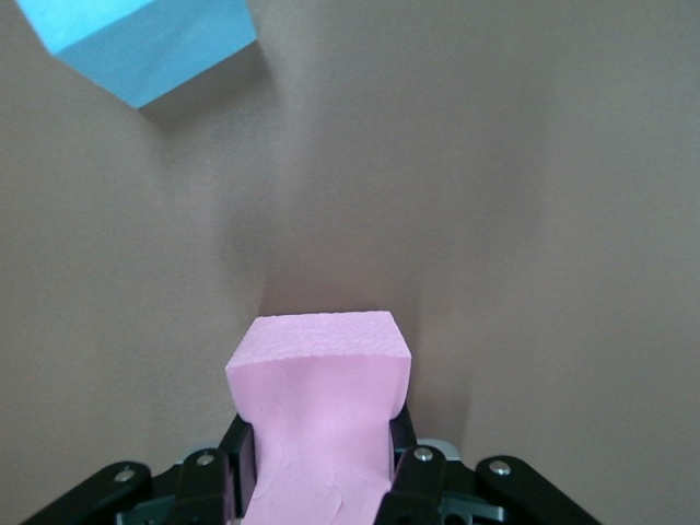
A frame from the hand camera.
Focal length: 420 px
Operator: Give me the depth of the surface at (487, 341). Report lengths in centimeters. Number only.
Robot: 20.1
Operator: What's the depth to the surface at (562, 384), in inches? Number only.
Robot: 8.1
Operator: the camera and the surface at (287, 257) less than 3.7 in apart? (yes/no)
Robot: no
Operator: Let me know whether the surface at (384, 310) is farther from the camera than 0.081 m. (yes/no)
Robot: yes
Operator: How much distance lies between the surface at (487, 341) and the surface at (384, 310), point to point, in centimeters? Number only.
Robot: 5.2
